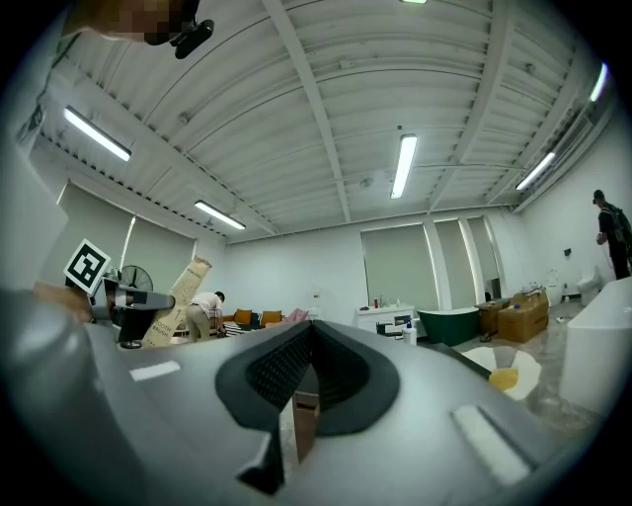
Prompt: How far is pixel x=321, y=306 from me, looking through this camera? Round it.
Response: ~2.85 m.

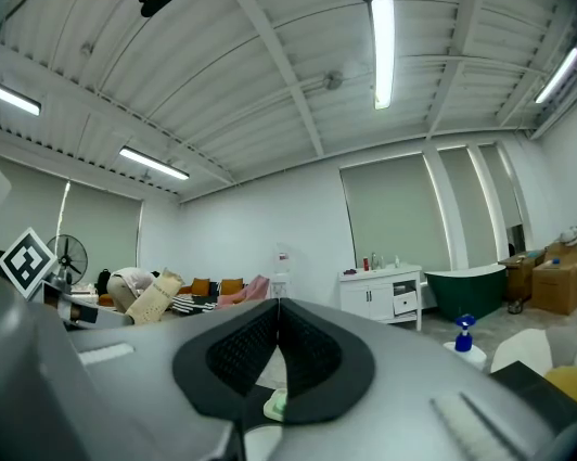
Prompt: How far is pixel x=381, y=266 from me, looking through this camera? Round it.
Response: ~2.03 m.

